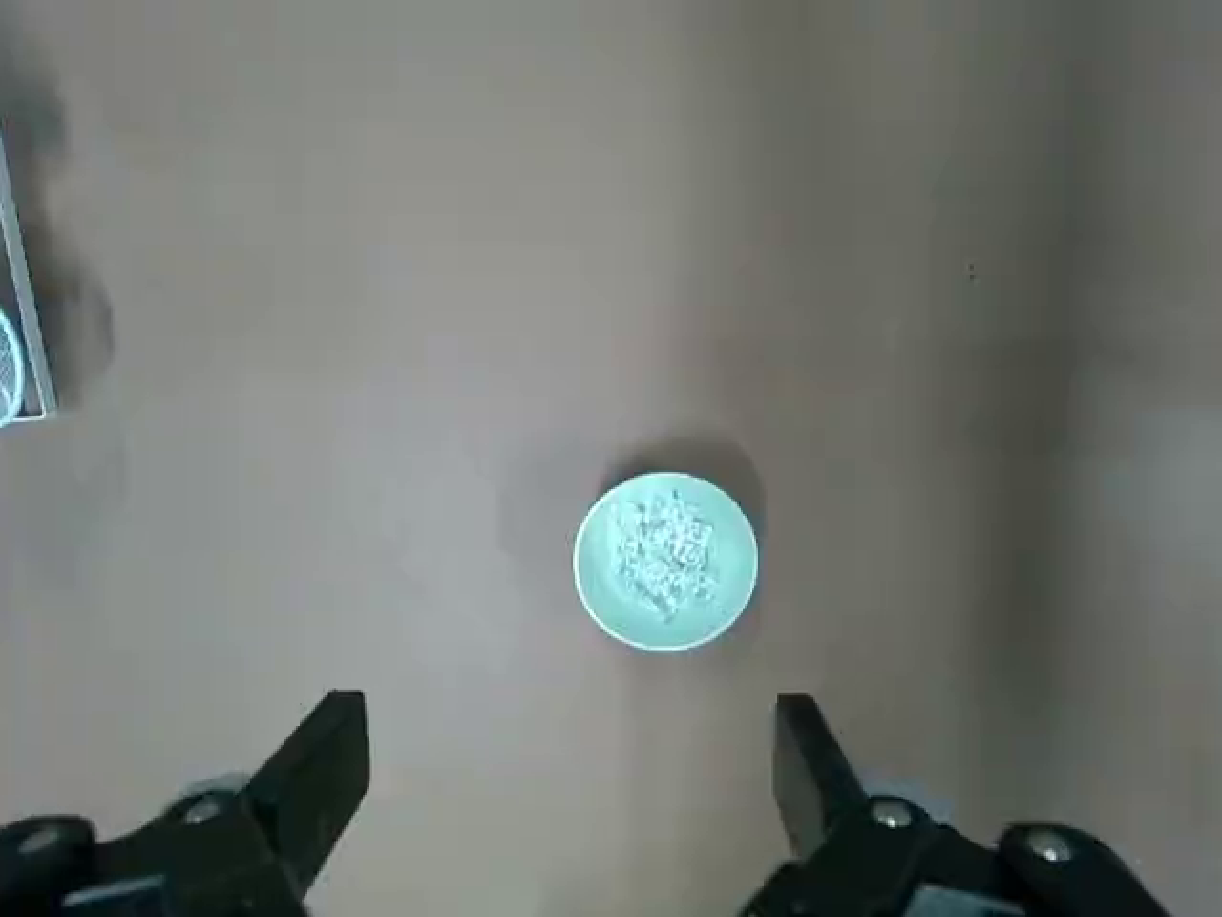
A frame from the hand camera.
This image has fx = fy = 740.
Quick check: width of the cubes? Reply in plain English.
The physical width of the cubes comes out to 77 mm.
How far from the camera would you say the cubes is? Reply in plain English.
The depth of the cubes is 576 mm.
